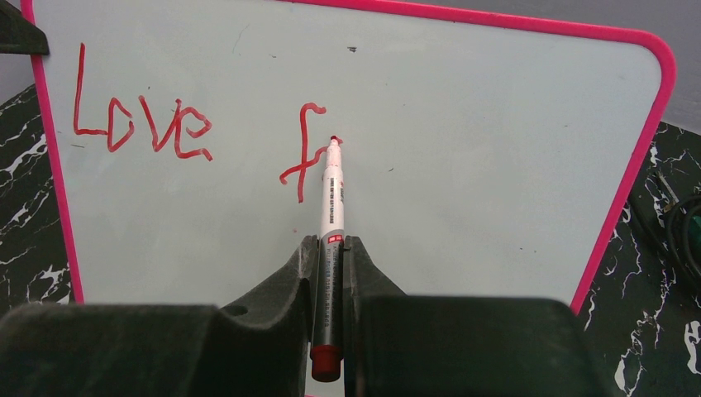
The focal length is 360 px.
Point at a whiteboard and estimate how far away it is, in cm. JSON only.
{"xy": [493, 119], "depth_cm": 19.1}
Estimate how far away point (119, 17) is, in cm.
19.6
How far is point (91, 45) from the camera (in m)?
0.203
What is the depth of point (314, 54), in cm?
19.0
